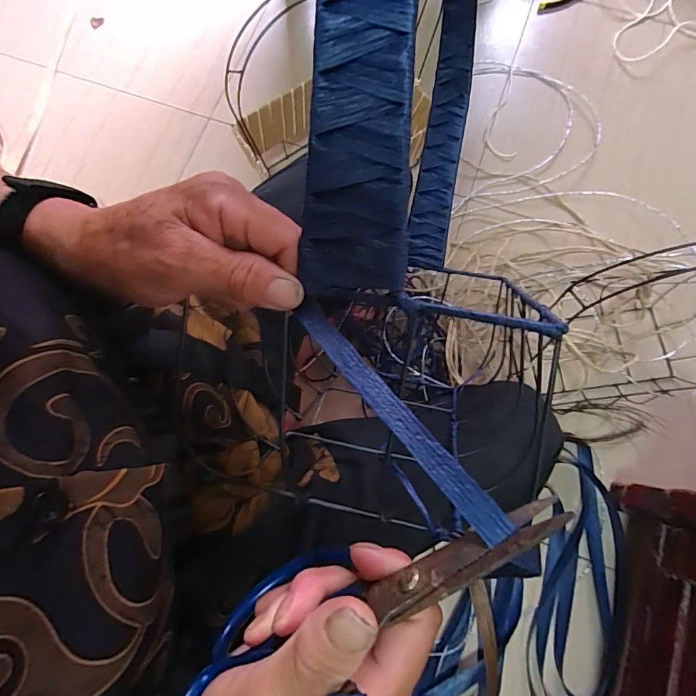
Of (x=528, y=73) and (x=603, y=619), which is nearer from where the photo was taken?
(x=603, y=619)

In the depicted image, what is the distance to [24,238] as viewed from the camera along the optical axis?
23.2 centimetres

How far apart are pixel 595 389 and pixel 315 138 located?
822 mm

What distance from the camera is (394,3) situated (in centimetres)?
17.6

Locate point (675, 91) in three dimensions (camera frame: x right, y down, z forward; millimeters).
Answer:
(755, -594, 1025)

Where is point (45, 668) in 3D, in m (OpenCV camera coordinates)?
(-0.098, 0.103, 0.149)

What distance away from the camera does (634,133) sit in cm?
106.2

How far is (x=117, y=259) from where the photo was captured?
208mm

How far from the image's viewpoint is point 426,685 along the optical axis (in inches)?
29.75

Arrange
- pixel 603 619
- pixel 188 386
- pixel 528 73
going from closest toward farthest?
pixel 188 386, pixel 603 619, pixel 528 73

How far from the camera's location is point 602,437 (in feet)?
2.784

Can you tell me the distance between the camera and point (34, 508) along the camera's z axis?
161 millimetres

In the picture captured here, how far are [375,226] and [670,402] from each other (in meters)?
0.885

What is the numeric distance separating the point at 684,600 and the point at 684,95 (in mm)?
1057

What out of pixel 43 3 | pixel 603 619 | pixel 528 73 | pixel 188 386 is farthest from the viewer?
pixel 43 3

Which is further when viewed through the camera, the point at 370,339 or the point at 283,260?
the point at 370,339

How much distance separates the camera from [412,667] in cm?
18.3

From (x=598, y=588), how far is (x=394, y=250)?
848 mm

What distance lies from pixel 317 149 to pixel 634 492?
77.9 cm

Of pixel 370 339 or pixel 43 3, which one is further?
pixel 43 3

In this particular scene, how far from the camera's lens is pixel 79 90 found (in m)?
1.033

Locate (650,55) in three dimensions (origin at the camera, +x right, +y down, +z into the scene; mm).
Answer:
(696, -677, 1021)

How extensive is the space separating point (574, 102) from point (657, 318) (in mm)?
510
